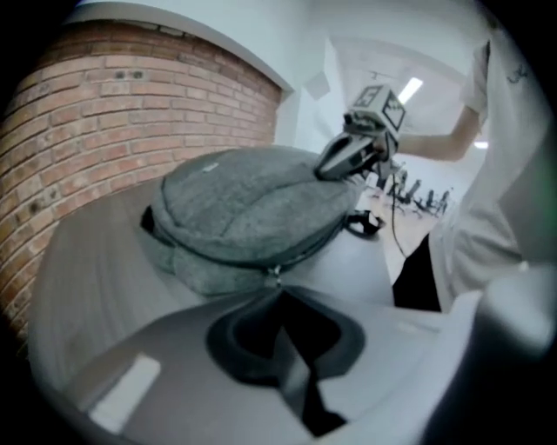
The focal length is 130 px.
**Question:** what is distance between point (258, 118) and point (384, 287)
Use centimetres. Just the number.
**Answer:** 114.3

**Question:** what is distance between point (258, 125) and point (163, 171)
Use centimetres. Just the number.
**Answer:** 73.6

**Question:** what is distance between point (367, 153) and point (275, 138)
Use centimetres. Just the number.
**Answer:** 114.0

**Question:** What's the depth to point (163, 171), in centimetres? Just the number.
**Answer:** 44.6

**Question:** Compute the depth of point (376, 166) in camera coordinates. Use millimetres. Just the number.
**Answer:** 202

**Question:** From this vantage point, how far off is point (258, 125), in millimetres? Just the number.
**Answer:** 848

